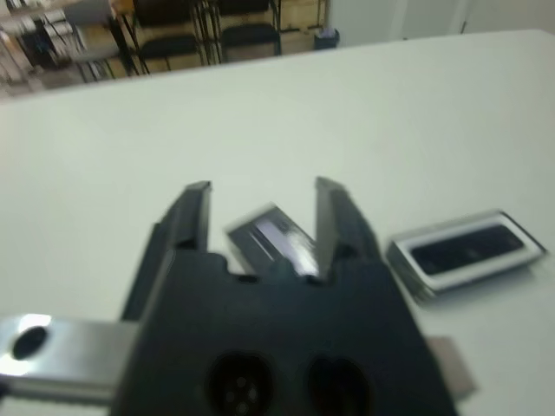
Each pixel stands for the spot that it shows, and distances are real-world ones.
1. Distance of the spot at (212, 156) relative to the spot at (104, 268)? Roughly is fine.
184 mm.
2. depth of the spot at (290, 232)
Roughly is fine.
219 mm.
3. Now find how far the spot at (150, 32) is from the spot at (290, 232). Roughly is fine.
2389 mm.
